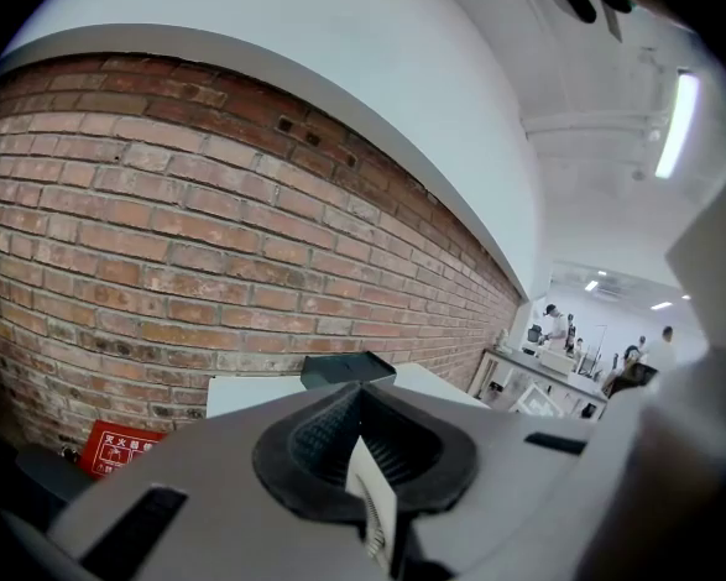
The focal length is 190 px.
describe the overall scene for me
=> A wide-angle view from a gripper looks along a reddish brick wall with a white section above it. A dark box sits on a white surface by the wall, and a red sign with white markings is at lower left. People and work tables are visible in a bright white room in the background on the right.
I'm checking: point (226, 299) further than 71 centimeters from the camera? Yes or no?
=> no
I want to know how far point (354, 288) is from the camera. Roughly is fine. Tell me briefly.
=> Point (354, 288) lies at roughly 56 centimeters from the camera.
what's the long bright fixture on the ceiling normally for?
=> Lighting the room
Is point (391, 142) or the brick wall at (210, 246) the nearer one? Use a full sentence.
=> Comparing point (391, 142) with the brick wall at (210, 246), the nearer to the camera is the brick wall at (210, 246).
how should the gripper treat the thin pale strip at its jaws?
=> Hold it with light, steady pressure so it doesn't bend or slip.
